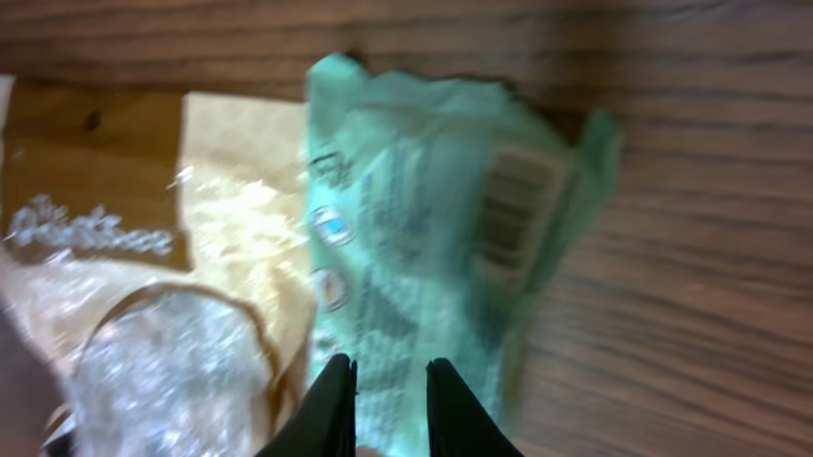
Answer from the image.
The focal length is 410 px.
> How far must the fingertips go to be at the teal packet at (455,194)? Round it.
4 cm
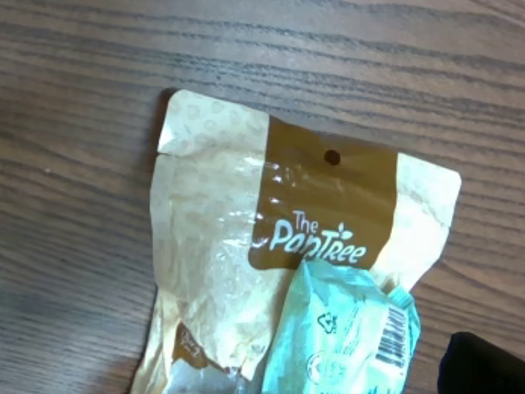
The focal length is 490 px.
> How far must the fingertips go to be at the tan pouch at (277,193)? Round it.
11 cm
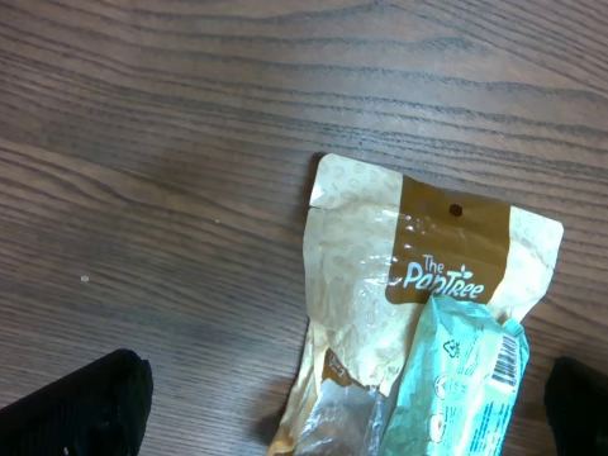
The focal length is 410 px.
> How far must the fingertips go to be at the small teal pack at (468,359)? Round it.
13 cm
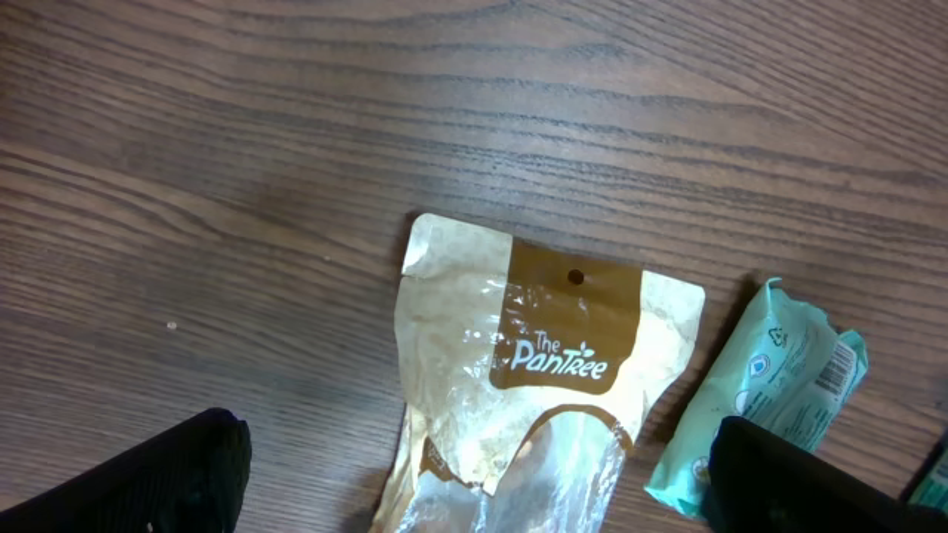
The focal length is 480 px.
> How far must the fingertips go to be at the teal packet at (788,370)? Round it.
21 cm
